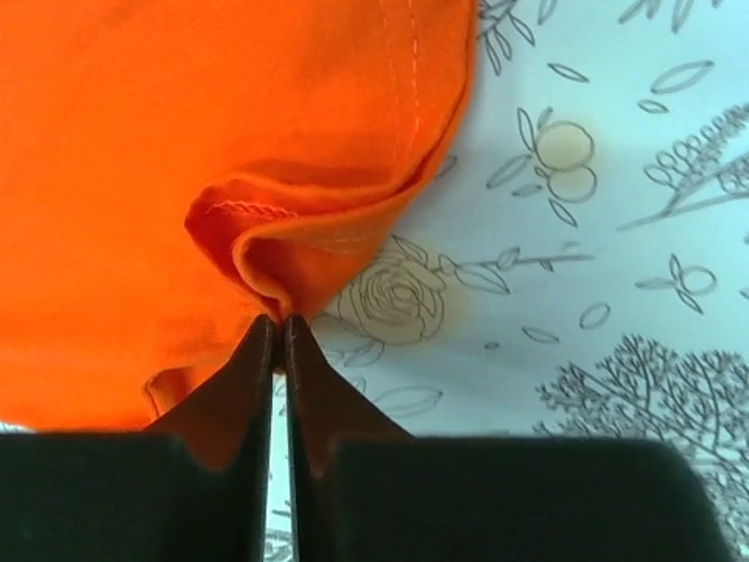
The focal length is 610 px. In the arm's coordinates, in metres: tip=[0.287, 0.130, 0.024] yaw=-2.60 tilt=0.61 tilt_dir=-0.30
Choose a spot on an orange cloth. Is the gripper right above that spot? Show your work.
Orange cloth: at (55, 70)
Spot straight below the gripper: (298, 307)
Offset right in the image ≈ -0.068 m
Offset up in the image ≈ 0.056 m
Image right, in the arm's axes = (cos(yaw), sin(yaw)) = (cos(-2.60), sin(-2.60)) = (-0.857, -0.516)
Image up, in the arm's axes = (-sin(yaw), cos(yaw)) = (0.516, -0.857)
Move = offset right × image right + offset up × image up = -0.068 × (-0.857, -0.516) + 0.056 × (0.516, -0.857) = (0.087, -0.013) m
Goal = tip + move = (0.287, 0.130) + (0.087, -0.013) = (0.374, 0.117) m
Length of the move = √(0.087² + (-0.013)²) = 0.088 m
Lined up (within 0.02 m)? 0.088 ≥ 0.02, so no
